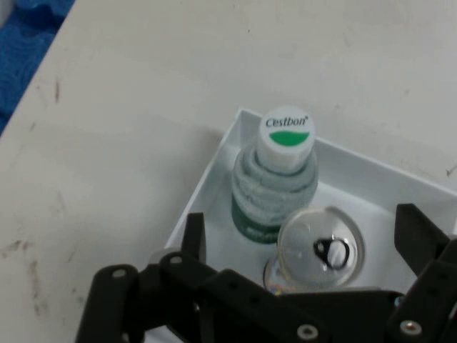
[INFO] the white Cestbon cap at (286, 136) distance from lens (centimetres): 21.8
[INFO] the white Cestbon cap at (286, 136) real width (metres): 0.029
